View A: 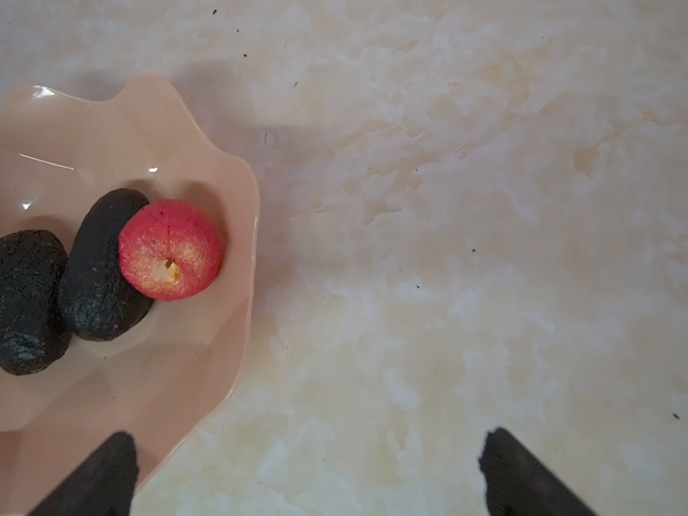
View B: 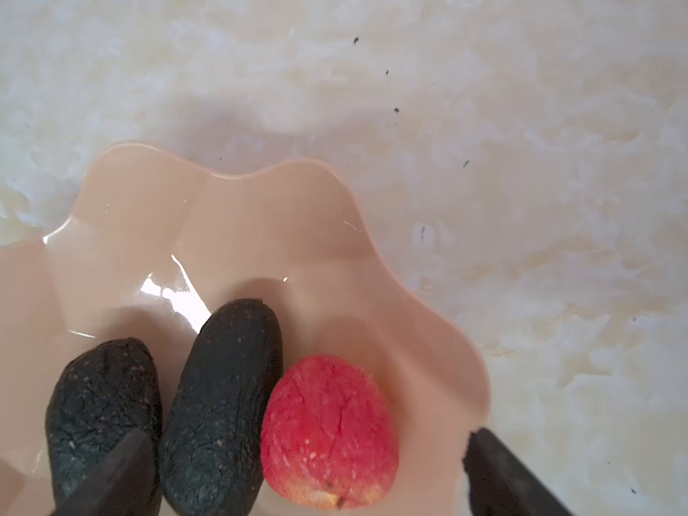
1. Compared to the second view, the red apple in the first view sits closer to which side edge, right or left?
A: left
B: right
A
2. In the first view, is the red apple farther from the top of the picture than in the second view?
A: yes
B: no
B
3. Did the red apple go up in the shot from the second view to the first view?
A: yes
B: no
A
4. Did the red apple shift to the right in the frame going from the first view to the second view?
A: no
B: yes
B
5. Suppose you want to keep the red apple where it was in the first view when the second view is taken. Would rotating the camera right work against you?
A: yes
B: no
B
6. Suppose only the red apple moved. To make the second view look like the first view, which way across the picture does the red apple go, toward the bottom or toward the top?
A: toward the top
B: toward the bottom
A
